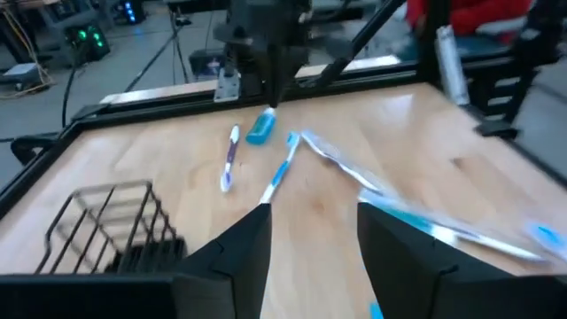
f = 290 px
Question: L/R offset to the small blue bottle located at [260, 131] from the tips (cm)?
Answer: left by 5

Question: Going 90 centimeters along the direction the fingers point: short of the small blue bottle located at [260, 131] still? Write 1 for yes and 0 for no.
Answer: 0

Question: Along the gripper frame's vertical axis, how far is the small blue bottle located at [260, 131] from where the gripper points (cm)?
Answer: down by 6

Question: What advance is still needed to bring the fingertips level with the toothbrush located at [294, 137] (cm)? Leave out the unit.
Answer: 35

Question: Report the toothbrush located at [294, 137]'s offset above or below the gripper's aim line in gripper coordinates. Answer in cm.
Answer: down by 6

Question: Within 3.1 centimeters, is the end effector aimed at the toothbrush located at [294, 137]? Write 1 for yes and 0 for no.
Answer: 0

